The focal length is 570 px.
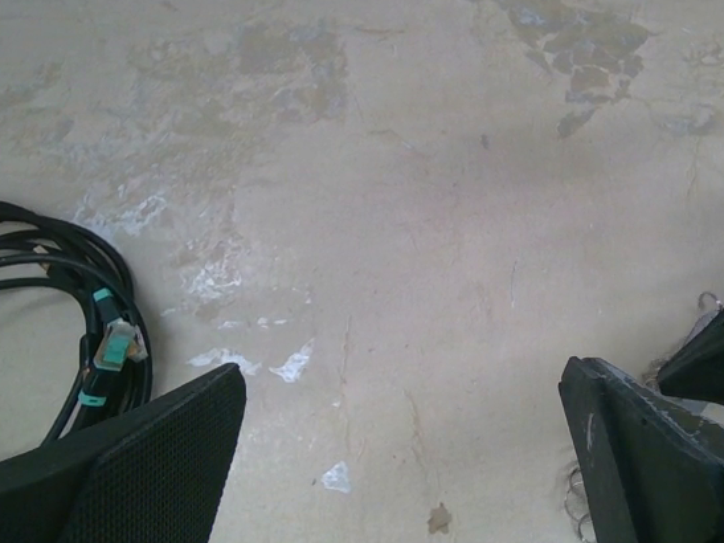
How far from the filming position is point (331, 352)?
0.349 meters

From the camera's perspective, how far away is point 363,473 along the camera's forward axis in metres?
0.330

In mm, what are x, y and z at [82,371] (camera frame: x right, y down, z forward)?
(-144, 52, 318)

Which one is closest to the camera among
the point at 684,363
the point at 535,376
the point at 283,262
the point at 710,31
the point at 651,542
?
the point at 651,542

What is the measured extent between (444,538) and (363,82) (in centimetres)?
29.6

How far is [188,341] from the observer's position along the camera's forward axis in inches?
14.01

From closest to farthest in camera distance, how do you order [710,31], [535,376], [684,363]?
[684,363] < [535,376] < [710,31]

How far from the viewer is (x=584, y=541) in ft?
1.028

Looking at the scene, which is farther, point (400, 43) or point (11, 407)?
point (400, 43)

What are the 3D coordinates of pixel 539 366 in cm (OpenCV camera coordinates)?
(11.0, 5.9, 34.0)

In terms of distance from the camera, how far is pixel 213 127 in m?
0.392

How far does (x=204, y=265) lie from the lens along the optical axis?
36.8cm

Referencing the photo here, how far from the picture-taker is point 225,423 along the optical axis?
130mm

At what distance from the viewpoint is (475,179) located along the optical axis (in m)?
0.374

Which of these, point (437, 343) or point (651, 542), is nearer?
point (651, 542)

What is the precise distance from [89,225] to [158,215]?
0.135ft

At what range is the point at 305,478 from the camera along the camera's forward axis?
0.332 metres

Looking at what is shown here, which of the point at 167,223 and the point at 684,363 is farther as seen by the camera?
the point at 167,223

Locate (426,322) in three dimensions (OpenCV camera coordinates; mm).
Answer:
(41, 32, 351)

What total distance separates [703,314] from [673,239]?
0.176 ft

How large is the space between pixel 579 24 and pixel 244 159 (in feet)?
0.854

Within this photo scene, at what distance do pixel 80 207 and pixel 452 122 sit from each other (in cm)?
24.4

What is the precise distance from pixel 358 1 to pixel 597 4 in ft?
0.587
